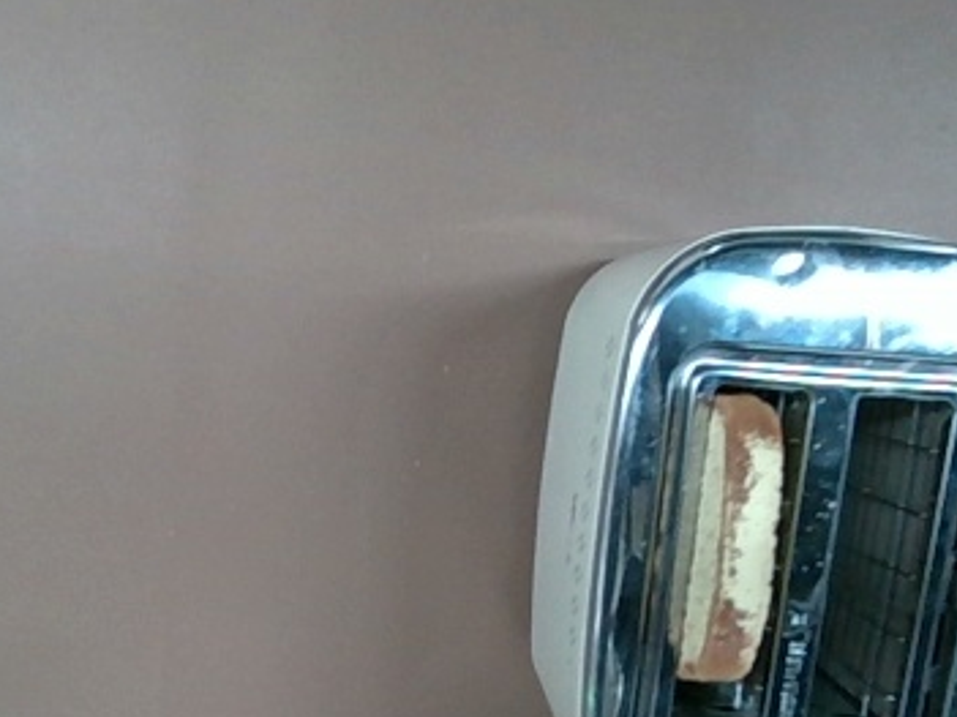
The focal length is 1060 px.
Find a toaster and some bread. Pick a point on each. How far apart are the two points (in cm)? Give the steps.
Toaster: at (890, 344), depth ~ 37.2 cm
Bread: at (732, 486), depth ~ 35.6 cm
Difference in the image plane ~ 8.1 cm
Depth difference = 37.2 - 35.6 = 1.6 cm
Straight-line distance = sqrt(difference in the image plane**2 + depth difference**2) = sqrt(8.1**2 + 1.6**2) = 8.3 cm
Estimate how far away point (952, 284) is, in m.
0.369
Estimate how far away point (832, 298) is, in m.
0.371
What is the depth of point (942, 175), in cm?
53.0
